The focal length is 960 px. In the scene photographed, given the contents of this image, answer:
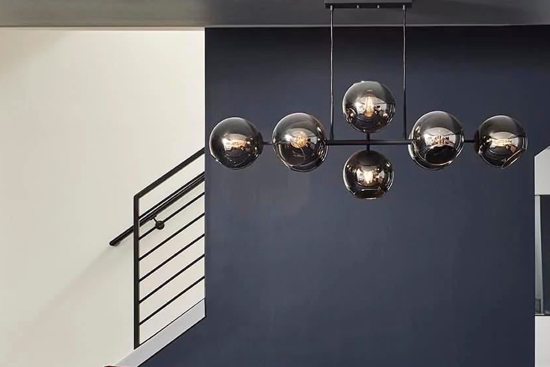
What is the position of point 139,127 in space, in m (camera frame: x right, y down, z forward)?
(-0.93, -0.38, 6.86)

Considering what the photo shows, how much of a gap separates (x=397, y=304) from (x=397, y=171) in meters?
0.72

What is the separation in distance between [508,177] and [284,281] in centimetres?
134

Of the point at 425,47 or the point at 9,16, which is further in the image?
the point at 425,47

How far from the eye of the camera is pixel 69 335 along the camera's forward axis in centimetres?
678

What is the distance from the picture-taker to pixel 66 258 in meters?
6.80

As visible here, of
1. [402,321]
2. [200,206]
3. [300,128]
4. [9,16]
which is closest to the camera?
[300,128]

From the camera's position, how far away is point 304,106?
525 centimetres

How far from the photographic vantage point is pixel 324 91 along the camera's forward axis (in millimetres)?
5225

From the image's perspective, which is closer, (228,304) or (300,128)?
(300,128)

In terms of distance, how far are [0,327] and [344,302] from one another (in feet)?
9.05

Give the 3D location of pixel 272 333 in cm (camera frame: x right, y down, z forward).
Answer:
(-2, 81, 515)

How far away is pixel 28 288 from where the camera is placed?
6.75 meters

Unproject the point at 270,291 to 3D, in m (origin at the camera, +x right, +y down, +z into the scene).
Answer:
(-0.03, 0.58, 5.17)

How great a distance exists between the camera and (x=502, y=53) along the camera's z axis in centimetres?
516

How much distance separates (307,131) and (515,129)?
771 millimetres

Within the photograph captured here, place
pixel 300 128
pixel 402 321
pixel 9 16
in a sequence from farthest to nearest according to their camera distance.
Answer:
pixel 402 321 → pixel 9 16 → pixel 300 128

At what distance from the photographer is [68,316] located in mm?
6791

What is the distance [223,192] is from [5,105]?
229 centimetres

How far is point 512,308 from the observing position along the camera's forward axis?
508 cm

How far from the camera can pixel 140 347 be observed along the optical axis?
510 centimetres

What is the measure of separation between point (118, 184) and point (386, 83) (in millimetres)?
2417
